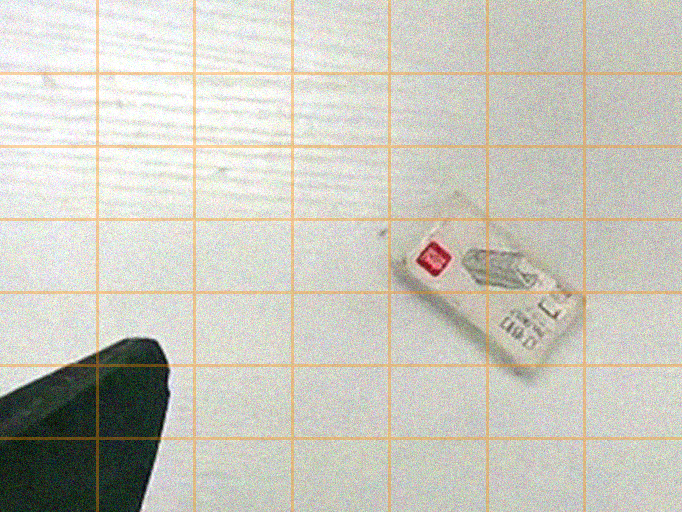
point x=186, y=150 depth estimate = 300 millimeters
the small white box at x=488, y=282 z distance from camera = 285 millimeters
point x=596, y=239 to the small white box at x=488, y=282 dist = 45 millimeters
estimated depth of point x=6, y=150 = 298 millimeters
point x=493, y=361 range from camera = 297 millimeters
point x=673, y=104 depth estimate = 309 millimeters
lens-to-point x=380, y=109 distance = 305 millimeters
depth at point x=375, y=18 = 308 millimeters
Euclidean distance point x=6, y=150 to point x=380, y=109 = 114 millimeters
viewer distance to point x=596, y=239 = 303 millimeters
